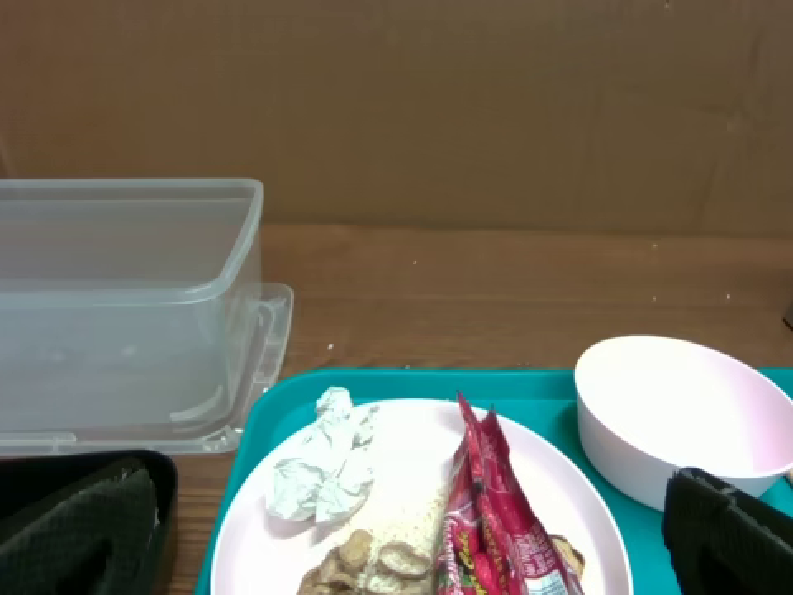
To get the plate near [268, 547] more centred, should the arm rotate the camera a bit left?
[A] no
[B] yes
B
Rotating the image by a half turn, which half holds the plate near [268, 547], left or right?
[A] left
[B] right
B
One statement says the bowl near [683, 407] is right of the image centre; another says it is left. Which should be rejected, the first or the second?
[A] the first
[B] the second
B
